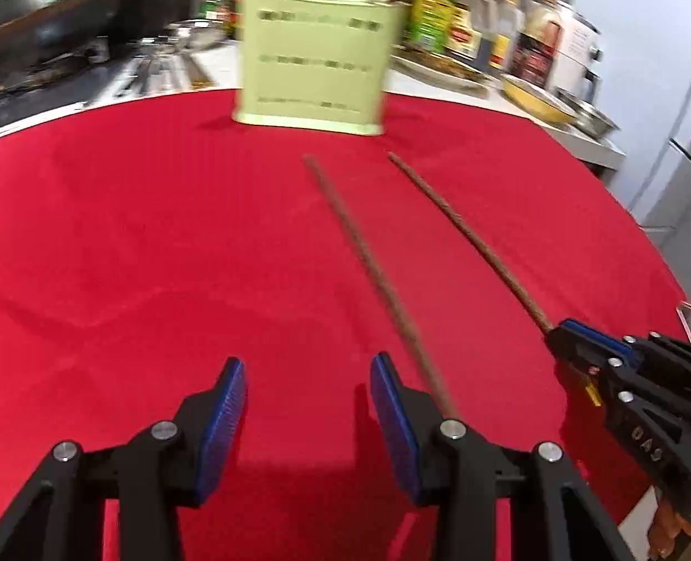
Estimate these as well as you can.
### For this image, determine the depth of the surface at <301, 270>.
Roughly 7.3 inches.

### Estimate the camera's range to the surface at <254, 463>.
The camera is 4.6 inches from the surface at <254, 463>.

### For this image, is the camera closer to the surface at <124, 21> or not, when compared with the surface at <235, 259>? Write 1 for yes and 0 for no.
0

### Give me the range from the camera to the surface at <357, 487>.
The depth is 4.7 inches.

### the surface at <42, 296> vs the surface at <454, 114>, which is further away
The surface at <454, 114> lies farther out.

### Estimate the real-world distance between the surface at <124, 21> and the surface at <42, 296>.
About 29.3 inches.

